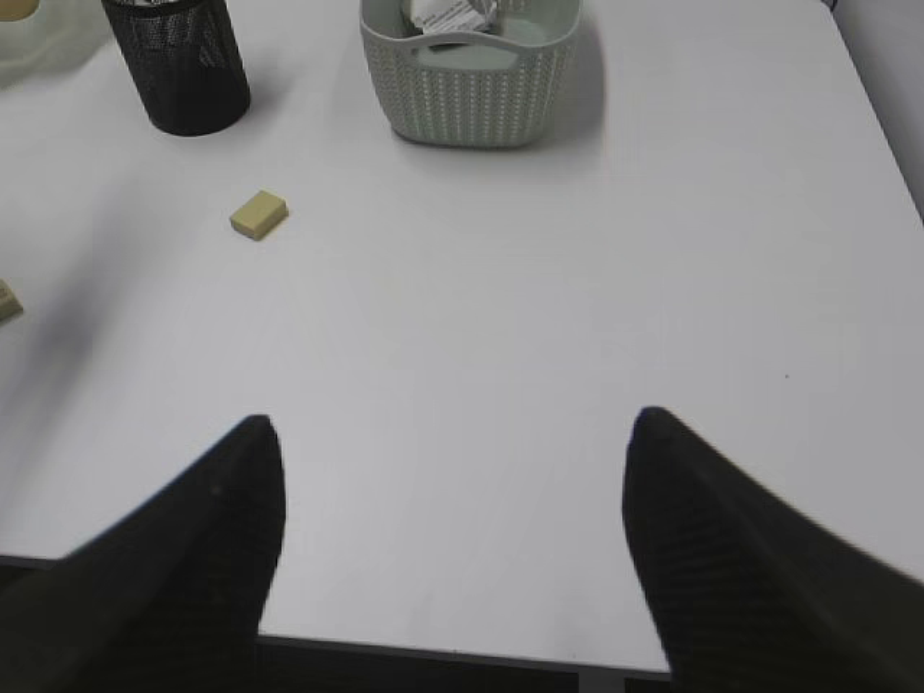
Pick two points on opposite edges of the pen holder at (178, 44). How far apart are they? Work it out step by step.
Real size: about 7.5 cm
Opposite edges: (131, 75), (234, 40)
Size in the image = sqrt((234 - 131)^2 + (75 - 40)^2) = 109 px
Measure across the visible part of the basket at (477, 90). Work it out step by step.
Real size: about 13.1 cm
Opposite edges: (371, 74), (565, 74)
Size in the image = 565 - 371 = 194 px
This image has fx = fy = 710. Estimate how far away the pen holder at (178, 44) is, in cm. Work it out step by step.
Distance = focal length * real size / size in the image = 710 * 7.5 / 109 = 48.9 cm
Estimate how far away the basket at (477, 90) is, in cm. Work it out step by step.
Distance = focal length * real size / size in the image = 710 * 13.1 / 194 = 47.9 cm
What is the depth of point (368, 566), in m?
0.337
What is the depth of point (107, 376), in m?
0.403
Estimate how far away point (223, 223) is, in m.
0.475
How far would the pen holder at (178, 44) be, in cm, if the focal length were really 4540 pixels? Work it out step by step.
Distance = focal length * real size / size in the image = 4540 * 7.5 / 109 = 312.4 cm
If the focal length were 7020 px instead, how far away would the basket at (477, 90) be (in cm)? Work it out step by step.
Distance = focal length * real size / size in the image = 7020 * 13.1 / 194 = 474.0 cm
